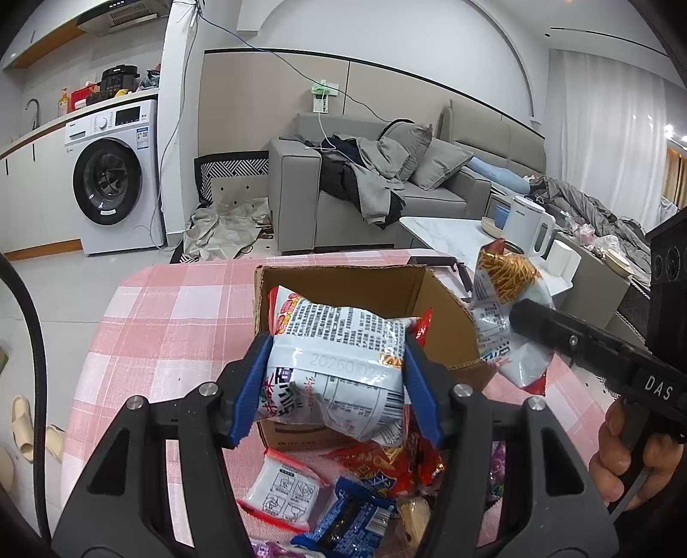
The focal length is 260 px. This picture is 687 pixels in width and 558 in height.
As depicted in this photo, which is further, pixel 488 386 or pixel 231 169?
pixel 231 169

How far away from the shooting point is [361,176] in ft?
4.803

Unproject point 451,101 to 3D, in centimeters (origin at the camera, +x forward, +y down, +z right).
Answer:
(216.1, -178.3, 118.3)

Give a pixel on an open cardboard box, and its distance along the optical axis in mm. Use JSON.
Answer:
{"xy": [442, 308], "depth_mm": 322}

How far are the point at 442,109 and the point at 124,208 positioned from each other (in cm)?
304.0

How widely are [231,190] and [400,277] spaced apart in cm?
229.3

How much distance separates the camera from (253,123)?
1977 millimetres

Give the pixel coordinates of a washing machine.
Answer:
(116, 180)

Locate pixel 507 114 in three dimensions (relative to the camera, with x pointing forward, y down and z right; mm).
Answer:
(2401, -2004, 2159)

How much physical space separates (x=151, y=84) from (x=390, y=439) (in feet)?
7.204

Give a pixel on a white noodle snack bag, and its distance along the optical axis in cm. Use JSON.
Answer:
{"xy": [339, 365], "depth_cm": 9.8}

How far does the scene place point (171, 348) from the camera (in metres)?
0.323

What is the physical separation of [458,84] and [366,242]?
2.262 metres

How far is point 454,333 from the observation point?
0.968ft

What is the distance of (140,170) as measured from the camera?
1.296 m

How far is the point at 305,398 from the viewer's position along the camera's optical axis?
0.095m

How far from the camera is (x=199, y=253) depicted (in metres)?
1.551

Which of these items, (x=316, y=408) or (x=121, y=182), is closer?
(x=316, y=408)

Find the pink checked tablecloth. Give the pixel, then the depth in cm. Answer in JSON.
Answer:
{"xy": [171, 326], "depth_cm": 36.1}

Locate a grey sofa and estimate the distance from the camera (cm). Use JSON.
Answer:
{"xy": [430, 205], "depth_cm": 172.1}

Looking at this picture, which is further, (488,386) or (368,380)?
(488,386)

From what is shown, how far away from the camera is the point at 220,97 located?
1.759m
